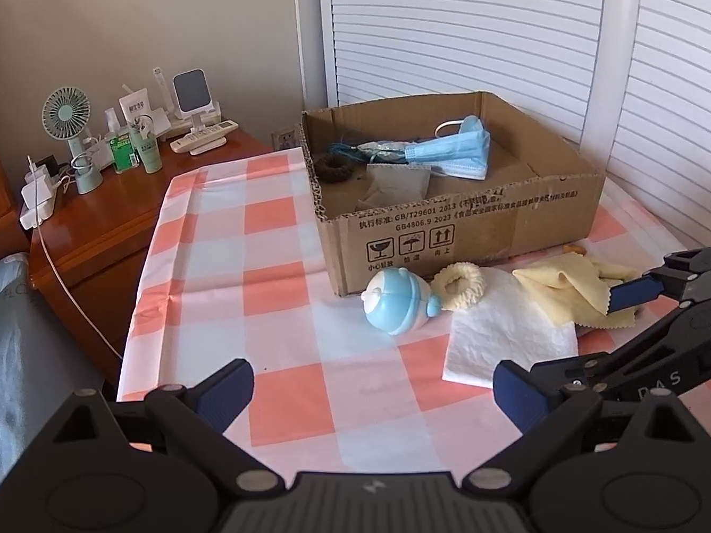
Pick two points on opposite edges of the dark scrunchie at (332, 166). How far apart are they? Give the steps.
Physical size ≈ 4.2 cm
Opposite edges: (314, 169), (353, 166)
Size in pixels = √((353 - 314)² + (169 - 166)²) = 39 px
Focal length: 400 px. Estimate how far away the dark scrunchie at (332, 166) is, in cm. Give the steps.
Distance = focal length × physical size / size in pixels = 400 × 4.2 / 39 = 43.1 cm
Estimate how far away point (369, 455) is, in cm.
21.6
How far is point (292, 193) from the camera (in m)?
0.430
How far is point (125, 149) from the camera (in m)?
0.608
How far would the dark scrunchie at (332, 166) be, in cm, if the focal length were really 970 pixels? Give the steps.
Distance = focal length × physical size / size in pixels = 970 × 4.2 / 39 = 104.5 cm
